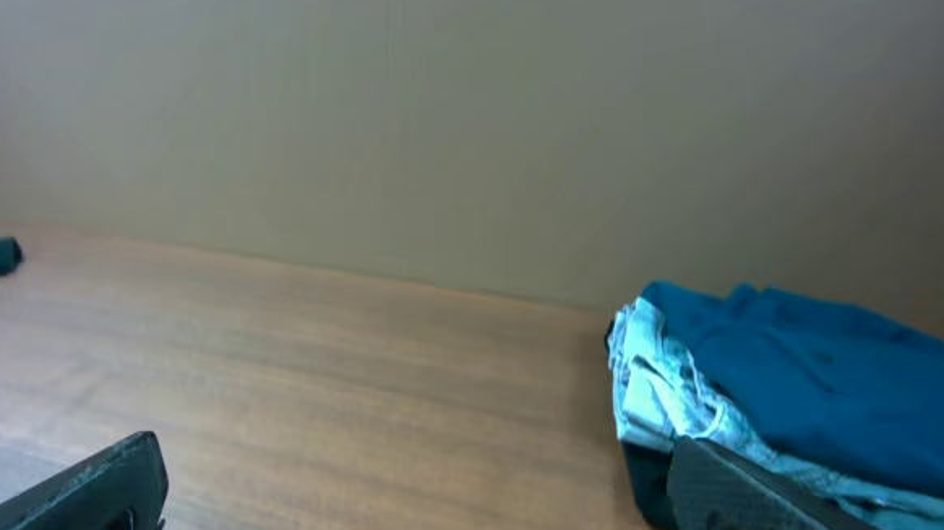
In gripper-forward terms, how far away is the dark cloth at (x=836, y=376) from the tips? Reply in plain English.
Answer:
The gripper's remaining advance to be level with the dark cloth at (x=836, y=376) is 8.4 inches.
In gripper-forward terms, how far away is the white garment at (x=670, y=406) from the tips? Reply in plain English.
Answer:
The gripper's remaining advance to be level with the white garment at (x=670, y=406) is 8.6 inches.
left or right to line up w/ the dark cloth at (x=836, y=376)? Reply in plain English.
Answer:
Horizontally, the dark cloth at (x=836, y=376) is offset from the gripper to the right.
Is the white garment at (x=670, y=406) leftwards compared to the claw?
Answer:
No.
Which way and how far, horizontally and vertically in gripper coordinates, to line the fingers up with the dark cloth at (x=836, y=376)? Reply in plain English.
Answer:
To line the gripper up with the dark cloth at (x=836, y=376) in its own frame, it should move 10.5 inches right and 5.4 inches down.
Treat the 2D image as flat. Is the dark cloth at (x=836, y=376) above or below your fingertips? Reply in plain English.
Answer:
In the 2D image, the dark cloth at (x=836, y=376) is above the fingertips.
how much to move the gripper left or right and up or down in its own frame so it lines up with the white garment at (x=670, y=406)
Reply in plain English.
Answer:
The in-plane displacement from the gripper axis to the white garment at (x=670, y=406) amounts to 6.5 inches right and 6.5 inches down.
